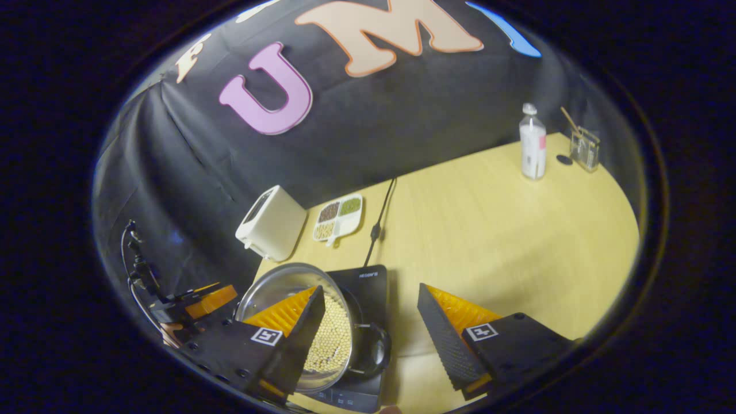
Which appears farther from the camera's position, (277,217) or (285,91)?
(277,217)

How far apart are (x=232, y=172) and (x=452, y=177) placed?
0.753m

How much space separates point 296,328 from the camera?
3.15 inches

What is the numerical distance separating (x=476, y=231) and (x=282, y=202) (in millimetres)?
531

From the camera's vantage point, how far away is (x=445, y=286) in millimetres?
263

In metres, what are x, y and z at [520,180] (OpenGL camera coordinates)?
(0.363, 0.086, -0.326)

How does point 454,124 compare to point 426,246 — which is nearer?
point 426,246

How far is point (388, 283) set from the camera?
0.895 feet

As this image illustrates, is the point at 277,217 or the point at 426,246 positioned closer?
the point at 426,246

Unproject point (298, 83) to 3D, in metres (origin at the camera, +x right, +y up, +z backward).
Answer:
(-0.182, 0.373, -0.336)

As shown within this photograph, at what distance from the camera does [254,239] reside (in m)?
0.427

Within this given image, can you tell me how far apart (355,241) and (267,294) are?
0.798 feet

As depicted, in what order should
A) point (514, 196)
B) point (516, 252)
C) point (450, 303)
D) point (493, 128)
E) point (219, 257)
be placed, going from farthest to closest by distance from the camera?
point (219, 257) → point (493, 128) → point (514, 196) → point (516, 252) → point (450, 303)

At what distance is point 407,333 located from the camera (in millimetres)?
228

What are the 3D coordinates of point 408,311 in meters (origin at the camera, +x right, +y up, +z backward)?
(0.065, -0.187, -0.259)

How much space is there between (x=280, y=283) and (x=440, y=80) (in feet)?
1.993

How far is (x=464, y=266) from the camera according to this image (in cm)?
27.2

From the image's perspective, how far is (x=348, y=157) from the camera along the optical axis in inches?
20.08

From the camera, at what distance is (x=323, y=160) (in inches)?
20.63

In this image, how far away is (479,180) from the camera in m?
0.393

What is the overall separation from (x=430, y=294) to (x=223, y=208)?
2.985 ft

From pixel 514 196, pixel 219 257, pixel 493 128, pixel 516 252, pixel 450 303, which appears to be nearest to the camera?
pixel 450 303

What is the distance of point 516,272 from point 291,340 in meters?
0.317
